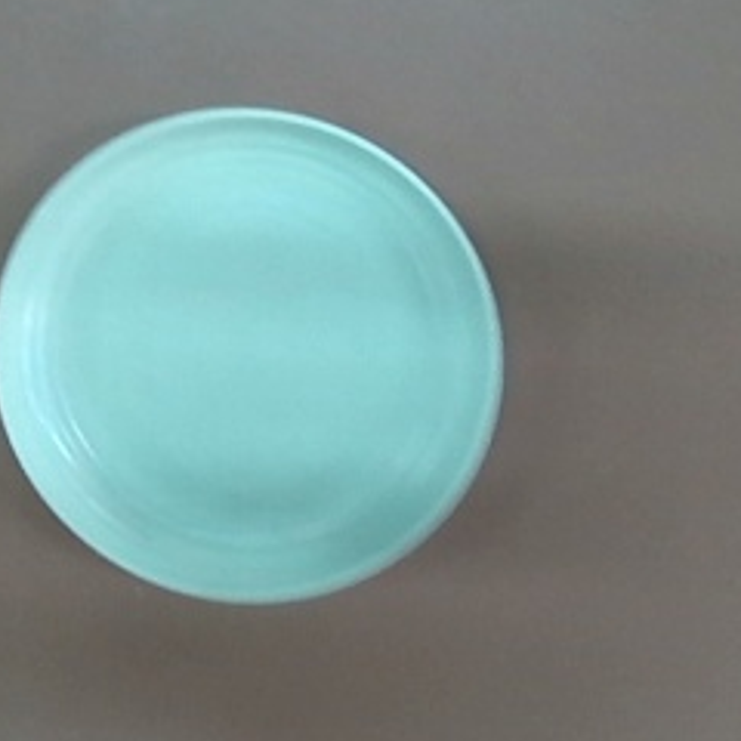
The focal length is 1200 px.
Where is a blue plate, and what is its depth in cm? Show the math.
Location: (251, 338)
Edge pixels: (248, 109), (248, 600)
Apparent size = 600 − 109 = 491 px
Real size ≈ 19.9 cm
Distance = focal length × real size ÷ apparent size = 1200 × 19.9 ÷ 491 = 48.6 cm
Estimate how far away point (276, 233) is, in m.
0.47
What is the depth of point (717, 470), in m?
0.50
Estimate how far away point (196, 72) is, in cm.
45.4
